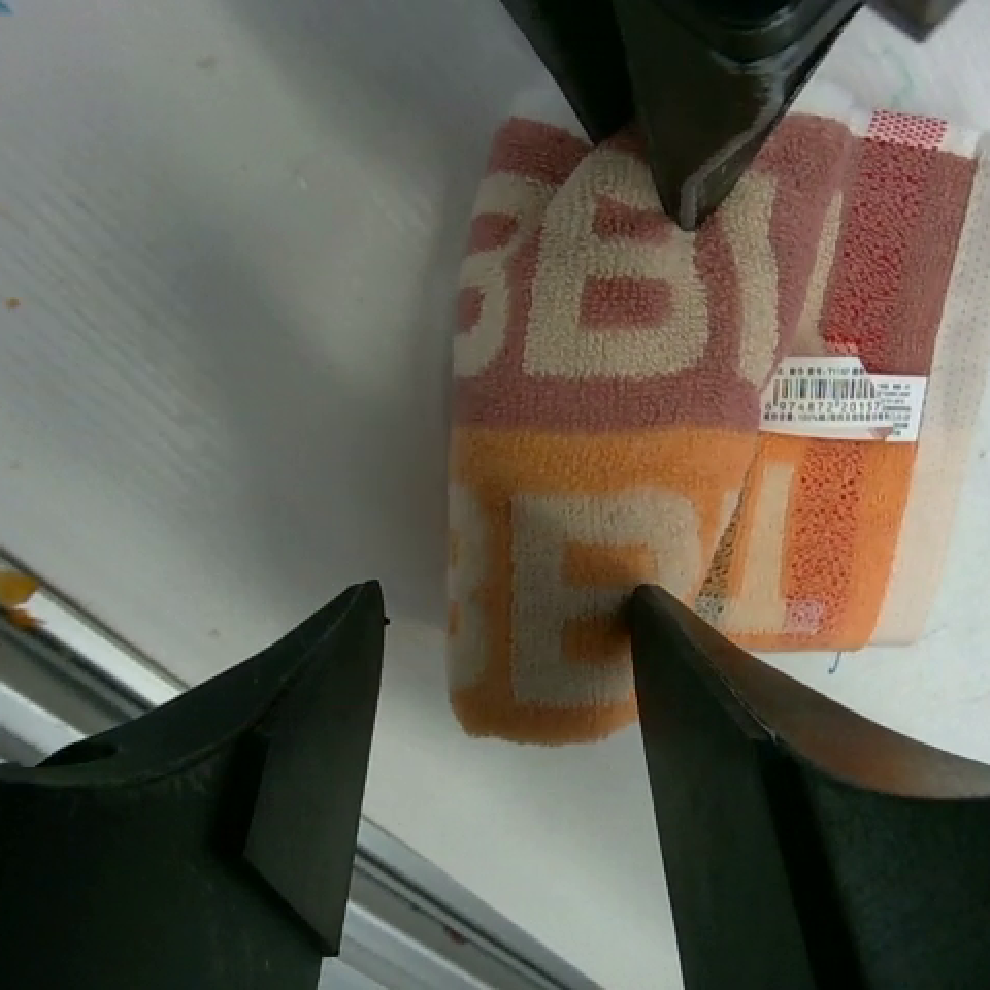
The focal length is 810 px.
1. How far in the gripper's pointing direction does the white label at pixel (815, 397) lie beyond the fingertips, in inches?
It's 2.1 inches.
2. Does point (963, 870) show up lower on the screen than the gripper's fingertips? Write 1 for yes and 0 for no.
1.
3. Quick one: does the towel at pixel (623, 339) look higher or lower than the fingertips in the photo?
In the photo, the towel at pixel (623, 339) appears higher than the fingertips.
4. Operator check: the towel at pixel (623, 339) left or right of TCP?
right
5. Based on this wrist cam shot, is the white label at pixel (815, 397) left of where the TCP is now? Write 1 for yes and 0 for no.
0
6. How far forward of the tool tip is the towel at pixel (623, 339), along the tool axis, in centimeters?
3.1 centimeters forward.
